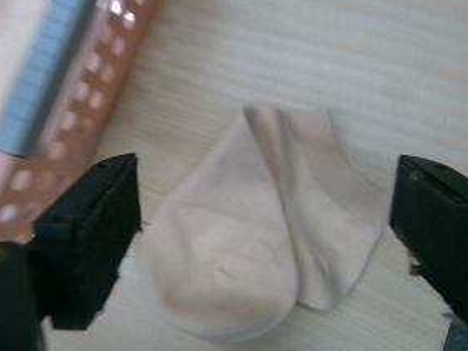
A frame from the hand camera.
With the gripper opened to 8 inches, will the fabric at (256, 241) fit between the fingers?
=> Yep
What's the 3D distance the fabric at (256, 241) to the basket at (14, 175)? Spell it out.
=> Five inches
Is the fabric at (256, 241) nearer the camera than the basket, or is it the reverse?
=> The basket
